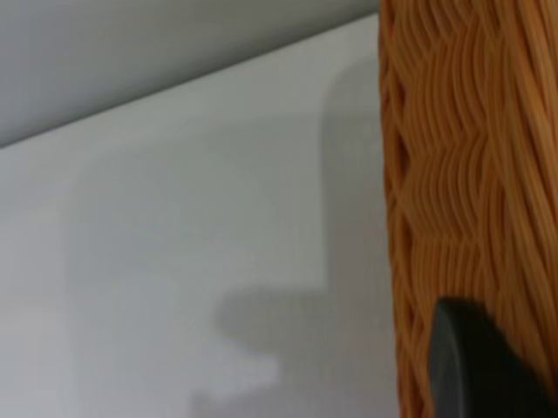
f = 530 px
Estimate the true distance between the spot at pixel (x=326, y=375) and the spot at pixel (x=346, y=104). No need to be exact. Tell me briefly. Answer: About 0.17 m, straight-line.
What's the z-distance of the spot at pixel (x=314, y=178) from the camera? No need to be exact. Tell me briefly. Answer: Its depth is about 0.33 m.
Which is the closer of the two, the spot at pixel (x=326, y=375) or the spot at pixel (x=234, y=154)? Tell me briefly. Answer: The spot at pixel (x=326, y=375) sits closer.
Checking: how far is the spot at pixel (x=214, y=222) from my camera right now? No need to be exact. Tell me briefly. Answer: Its depth is about 0.32 m.
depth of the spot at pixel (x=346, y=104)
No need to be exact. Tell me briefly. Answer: That's 0.35 m.
